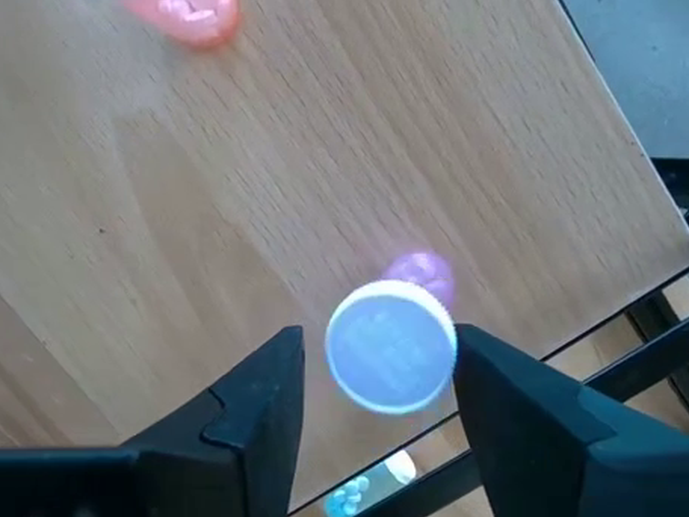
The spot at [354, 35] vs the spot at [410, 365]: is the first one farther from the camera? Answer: yep
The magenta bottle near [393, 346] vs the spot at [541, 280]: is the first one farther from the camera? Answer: nope
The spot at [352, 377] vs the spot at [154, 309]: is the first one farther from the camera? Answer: nope
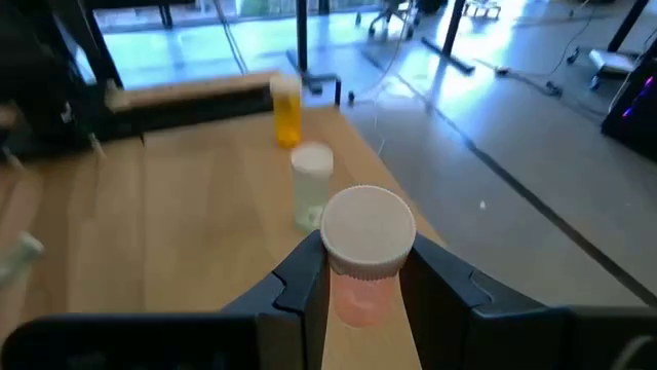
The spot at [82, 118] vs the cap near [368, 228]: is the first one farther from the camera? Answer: yep
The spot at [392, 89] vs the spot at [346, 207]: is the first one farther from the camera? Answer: yep
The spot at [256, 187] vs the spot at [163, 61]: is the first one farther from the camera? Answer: nope
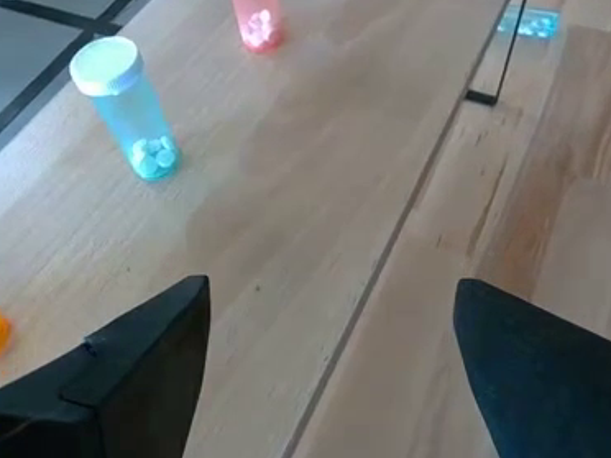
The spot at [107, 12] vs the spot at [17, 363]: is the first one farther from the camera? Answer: yep
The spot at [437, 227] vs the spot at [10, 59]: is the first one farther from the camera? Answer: nope
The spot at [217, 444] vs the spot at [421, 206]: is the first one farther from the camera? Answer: nope
